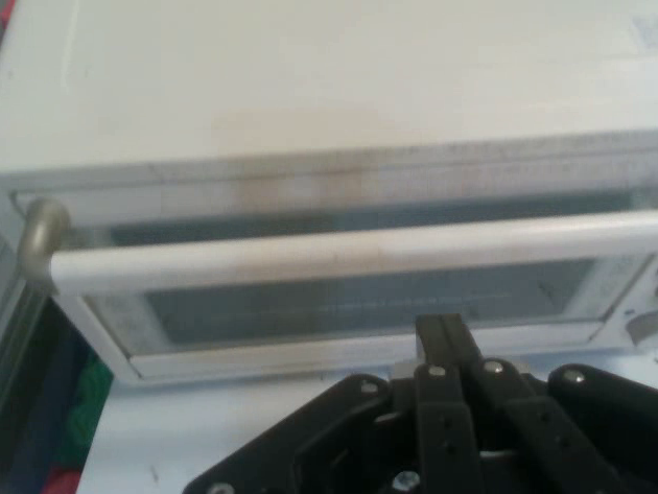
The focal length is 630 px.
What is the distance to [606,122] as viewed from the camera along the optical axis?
33.8cm

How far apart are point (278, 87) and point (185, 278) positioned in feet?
0.396

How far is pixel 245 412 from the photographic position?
0.568m

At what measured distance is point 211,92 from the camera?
1.159ft

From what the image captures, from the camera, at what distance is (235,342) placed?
20.48 inches

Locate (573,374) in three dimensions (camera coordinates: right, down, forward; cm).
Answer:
(5.3, 2.7, 13.7)

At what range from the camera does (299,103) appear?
13.72 inches

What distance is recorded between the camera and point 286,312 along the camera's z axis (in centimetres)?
49.9

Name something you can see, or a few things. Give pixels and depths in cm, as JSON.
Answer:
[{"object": "cream toaster oven", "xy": [308, 78], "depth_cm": 35.9}]

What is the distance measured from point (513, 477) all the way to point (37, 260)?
0.271 meters

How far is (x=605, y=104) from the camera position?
345mm

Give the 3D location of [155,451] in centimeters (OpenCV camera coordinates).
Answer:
(-15.0, 17.7, 54.9)

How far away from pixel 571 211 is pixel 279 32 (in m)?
0.205

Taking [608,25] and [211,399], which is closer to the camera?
[608,25]

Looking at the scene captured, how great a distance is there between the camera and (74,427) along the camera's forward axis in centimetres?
71.8

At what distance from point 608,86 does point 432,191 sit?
0.112 m

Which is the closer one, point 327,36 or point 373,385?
point 373,385
